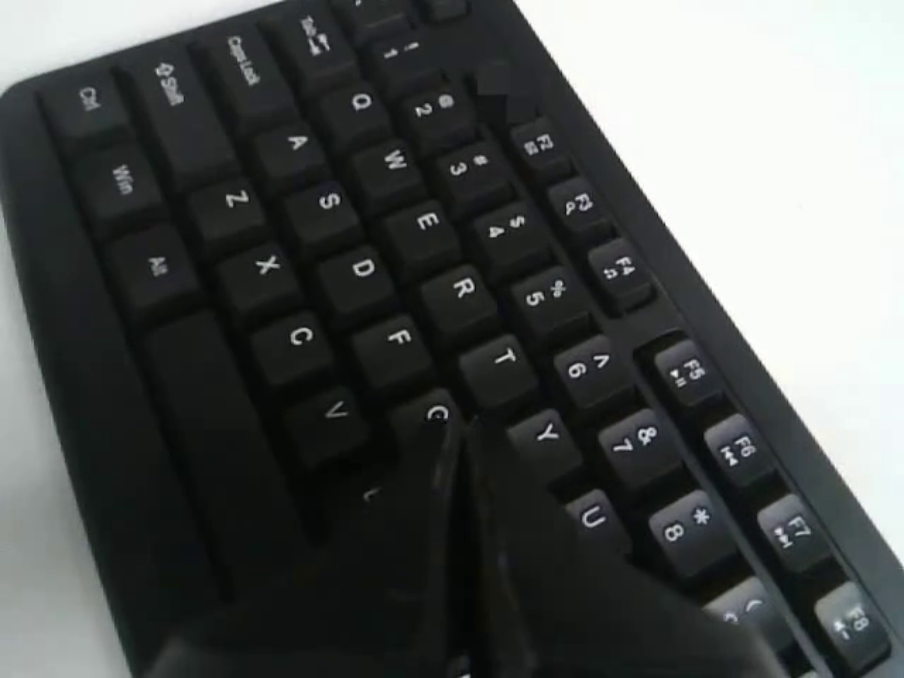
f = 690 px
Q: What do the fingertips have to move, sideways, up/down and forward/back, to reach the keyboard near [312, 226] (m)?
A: The fingertips need to go 0.033 metres left, 0.036 metres up and 0.056 metres forward.
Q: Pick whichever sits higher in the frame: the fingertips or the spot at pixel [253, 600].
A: In the frame, the fingertips appear higher than the spot at pixel [253, 600].
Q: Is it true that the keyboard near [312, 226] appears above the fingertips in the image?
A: Yes.
